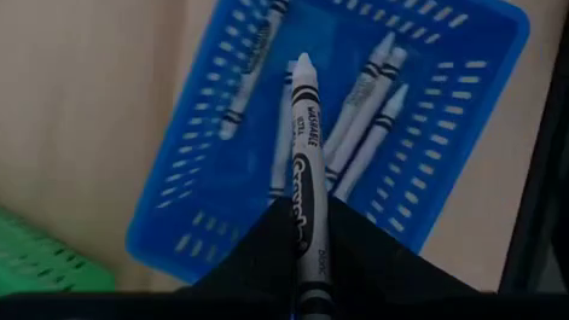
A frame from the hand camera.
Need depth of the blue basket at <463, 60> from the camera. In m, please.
0.172m
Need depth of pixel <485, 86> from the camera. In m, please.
0.155m
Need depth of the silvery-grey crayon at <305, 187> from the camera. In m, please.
0.096m
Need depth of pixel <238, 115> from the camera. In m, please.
0.204m
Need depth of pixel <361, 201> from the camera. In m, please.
0.210m
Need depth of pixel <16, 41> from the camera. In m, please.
0.208m
